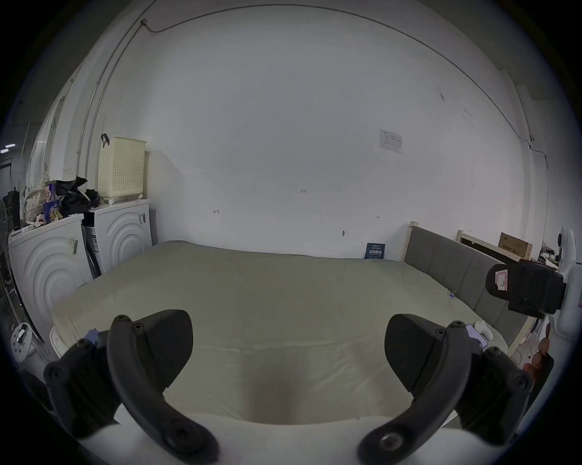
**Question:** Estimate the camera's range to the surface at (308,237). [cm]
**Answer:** About 125.9 cm.

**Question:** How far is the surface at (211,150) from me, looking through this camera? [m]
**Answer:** About 1.099 m from the camera.

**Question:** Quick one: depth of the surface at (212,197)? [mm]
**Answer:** The surface at (212,197) sits about 1183 mm away.

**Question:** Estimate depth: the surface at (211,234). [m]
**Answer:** That's 1.243 m.

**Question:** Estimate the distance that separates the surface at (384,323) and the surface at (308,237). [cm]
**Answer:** Roughly 81.5 cm.

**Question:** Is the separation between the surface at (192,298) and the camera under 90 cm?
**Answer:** Yep.

